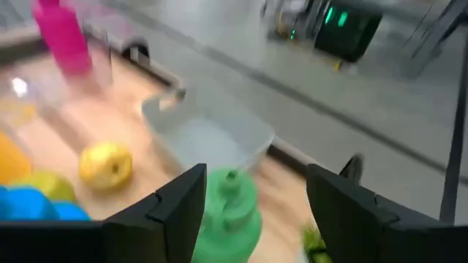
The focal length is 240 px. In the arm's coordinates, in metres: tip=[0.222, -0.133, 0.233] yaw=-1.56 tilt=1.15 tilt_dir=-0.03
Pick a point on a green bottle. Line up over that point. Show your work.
Green bottle: pixel (228, 212)
Going straight down, the gripper lands at: (236, 245)
Offset right in the picture ≈ -0.008 m
Offset up in the picture ≈ 0.016 m
Picture right, in the arm's axes = (cos(yaw), sin(yaw)) = (cos(-1.56), sin(-1.56)) = (0.011, -1.000)
Picture up, in the arm's axes = (-sin(yaw), cos(yaw)) = (1.000, 0.011)
Move = offset right × picture right + offset up × picture up = -0.008 × (0.011, -1.000) + 0.016 × (1.000, 0.011) = (0.016, 0.008) m
Goal = tip + move = (0.222, -0.133) + (0.016, 0.008) = (0.238, -0.125) m
Length of the move = √(0.016² + 0.008²) = 0.018 m
Already lined up (within 0.02 m)? 0.018 < 0.02, so yes
